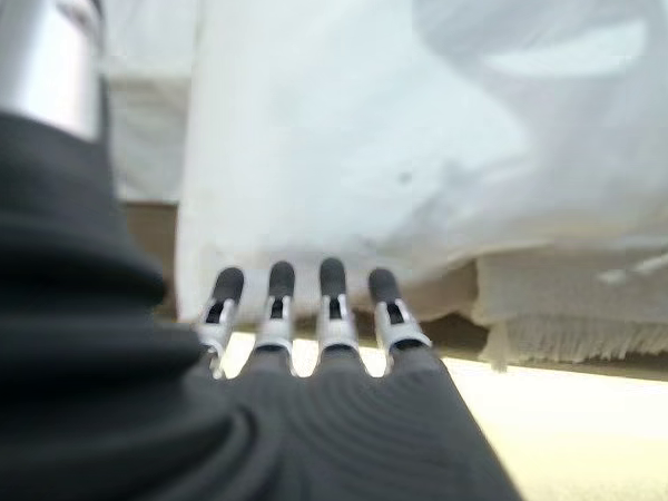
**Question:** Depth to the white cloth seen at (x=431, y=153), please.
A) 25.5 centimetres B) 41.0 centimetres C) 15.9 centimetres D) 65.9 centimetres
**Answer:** A

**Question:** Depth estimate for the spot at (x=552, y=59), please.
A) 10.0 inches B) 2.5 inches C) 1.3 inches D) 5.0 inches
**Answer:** A

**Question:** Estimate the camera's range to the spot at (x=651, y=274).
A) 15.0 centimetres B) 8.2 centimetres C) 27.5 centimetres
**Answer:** C

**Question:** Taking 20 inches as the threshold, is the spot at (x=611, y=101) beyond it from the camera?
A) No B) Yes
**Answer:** A

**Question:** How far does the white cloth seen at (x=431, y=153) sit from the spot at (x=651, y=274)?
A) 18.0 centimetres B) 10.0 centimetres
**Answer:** A

